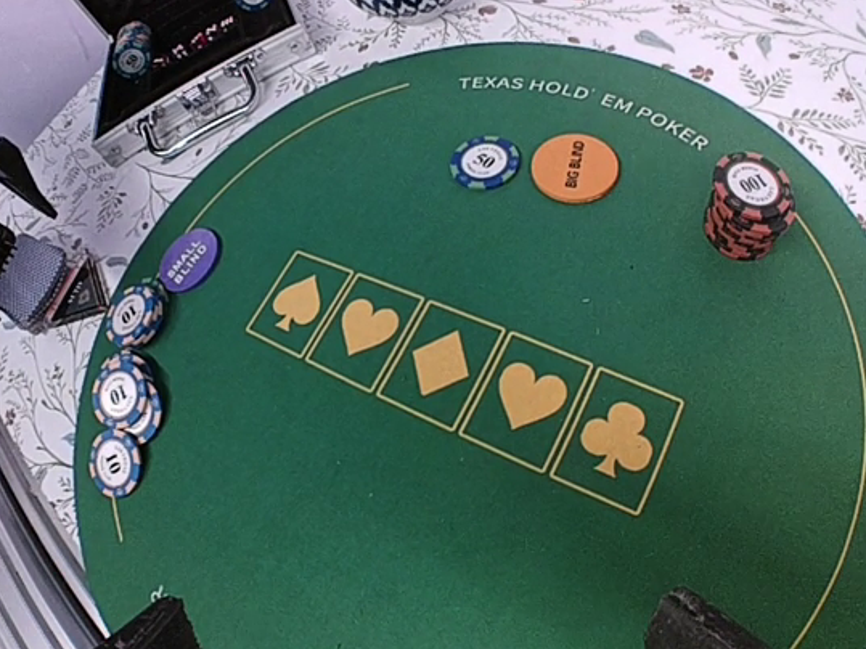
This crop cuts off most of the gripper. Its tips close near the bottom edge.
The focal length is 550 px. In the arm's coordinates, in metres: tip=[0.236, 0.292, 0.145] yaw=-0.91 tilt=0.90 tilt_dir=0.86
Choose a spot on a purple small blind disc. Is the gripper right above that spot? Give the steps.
Purple small blind disc: at (190, 257)
Spot straight below the gripper: (502, 605)
Gap right in the image ≈ -0.180 m
Gap up in the image ≈ 0.203 m
Image right, in the arm's axes = (cos(yaw), sin(yaw)) = (cos(-0.91), sin(-0.91)) = (0.614, -0.790)
Image up, in the arm's axes = (-sin(yaw), cos(yaw)) = (0.790, 0.614)
Move = gap right × image right + gap up × image up = -0.180 × (0.614, -0.790) + 0.203 × (0.790, 0.614) = (0.050, 0.267) m
Goal = tip + move = (0.236, 0.292) + (0.050, 0.267) = (0.286, 0.559) m
Distance to move = √(0.050² + 0.267²) = 0.272 m
Lined up (within 0.02 m)? 0.272 ≥ 0.02, so no
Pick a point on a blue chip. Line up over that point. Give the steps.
Blue chip: at (486, 161)
Spot straight below the gripper: (502, 605)
Gap right in the image ≈ 0.011 m, ignoring height (the point only appears left of the landing spot because of the viewpoint)
Gap up in the image ≈ 0.231 m
Image right, in the arm's axes = (cos(yaw), sin(yaw)) = (cos(-0.91), sin(-0.91)) = (0.614, -0.790)
Image up, in the arm's axes = (-sin(yaw), cos(yaw)) = (0.790, 0.614)
Move = gap right × image right + gap up × image up = 0.011 × (0.614, -0.790) + 0.231 × (0.790, 0.614) = (0.189, 0.133) m
Goal = tip + move = (0.236, 0.292) + (0.189, 0.133) = (0.425, 0.425) m
Distance to move = √(0.189² + 0.133²) = 0.231 m
Lined up to begin with (within 0.02 m)? 0.231 ≥ 0.02, so no
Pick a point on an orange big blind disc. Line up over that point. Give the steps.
Orange big blind disc: at (574, 167)
Spot straight below the gripper: (502, 605)
Gap right in the image ≈ 0.059 m
Gap up in the image ≈ 0.216 m
Image right, in the arm's axes = (cos(yaw), sin(yaw)) = (cos(-0.91), sin(-0.91)) = (0.614, -0.790)
Image up, in the arm's axes = (-sin(yaw), cos(yaw)) = (0.790, 0.614)
Move = gap right × image right + gap up × image up = 0.059 × (0.614, -0.790) + 0.216 × (0.790, 0.614) = (0.207, 0.086) m
Goal = tip + move = (0.236, 0.292) + (0.207, 0.086) = (0.443, 0.378) m
Distance to move = √(0.207² + 0.086²) = 0.224 m
Lined up to begin with (within 0.02 m)? 0.224 ≥ 0.02, so no
